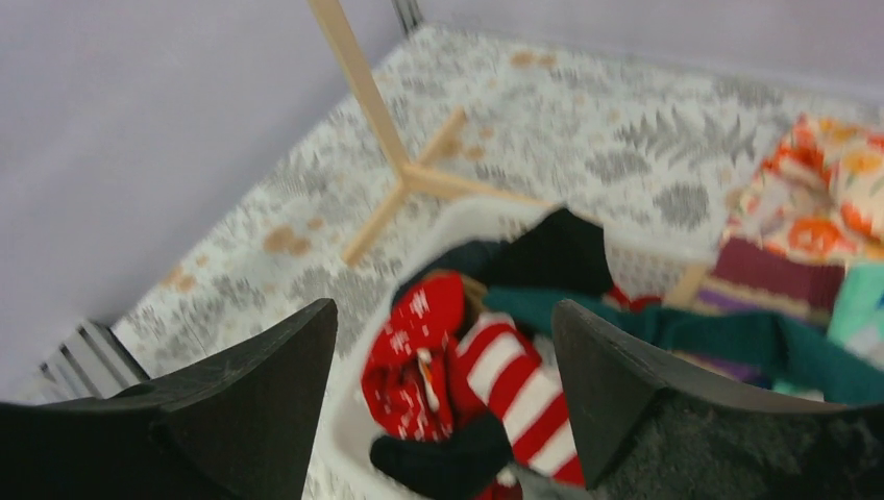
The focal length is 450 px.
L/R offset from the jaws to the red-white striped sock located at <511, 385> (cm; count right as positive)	4
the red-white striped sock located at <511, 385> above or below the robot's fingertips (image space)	below
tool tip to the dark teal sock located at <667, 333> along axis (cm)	6
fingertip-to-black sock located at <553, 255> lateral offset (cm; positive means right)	9
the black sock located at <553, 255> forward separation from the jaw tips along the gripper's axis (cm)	15
